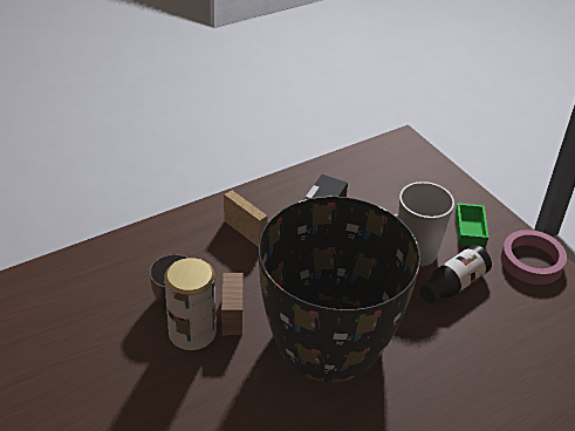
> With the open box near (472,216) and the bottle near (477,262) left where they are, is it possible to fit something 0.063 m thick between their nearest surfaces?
no
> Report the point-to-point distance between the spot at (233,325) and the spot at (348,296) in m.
about 0.178 m
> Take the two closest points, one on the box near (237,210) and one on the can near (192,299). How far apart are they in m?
about 0.166 m
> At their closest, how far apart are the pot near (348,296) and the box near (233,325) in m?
about 0.034 m
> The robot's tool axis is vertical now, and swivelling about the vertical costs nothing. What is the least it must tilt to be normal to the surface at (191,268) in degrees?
about 0 degrees
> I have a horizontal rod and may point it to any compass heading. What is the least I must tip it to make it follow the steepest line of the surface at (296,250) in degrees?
about 81 degrees
